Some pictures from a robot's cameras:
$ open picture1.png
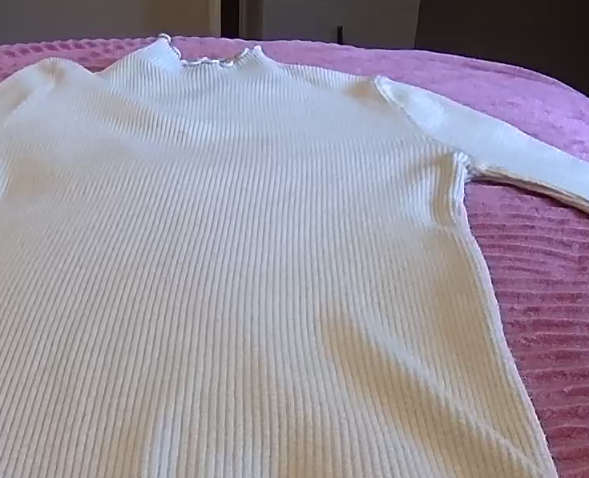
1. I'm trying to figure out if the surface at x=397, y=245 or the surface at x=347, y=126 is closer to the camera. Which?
The surface at x=397, y=245
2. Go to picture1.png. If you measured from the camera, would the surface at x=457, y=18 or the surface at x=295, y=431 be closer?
The surface at x=295, y=431
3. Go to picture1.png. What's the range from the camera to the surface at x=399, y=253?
Roughly 37.8 centimeters
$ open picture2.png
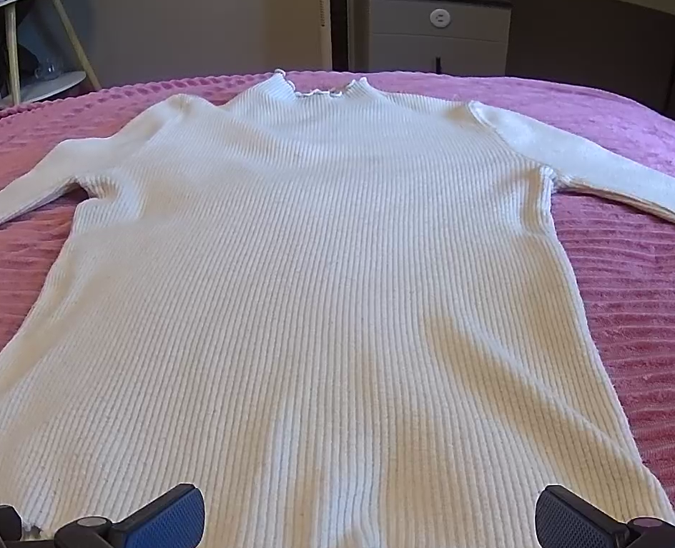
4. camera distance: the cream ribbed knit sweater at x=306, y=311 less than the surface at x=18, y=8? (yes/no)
Yes
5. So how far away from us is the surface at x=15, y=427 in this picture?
Roughly 26.7 centimeters
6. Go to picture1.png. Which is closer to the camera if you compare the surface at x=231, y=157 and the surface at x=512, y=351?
The surface at x=512, y=351
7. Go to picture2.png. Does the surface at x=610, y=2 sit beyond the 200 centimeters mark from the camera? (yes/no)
No
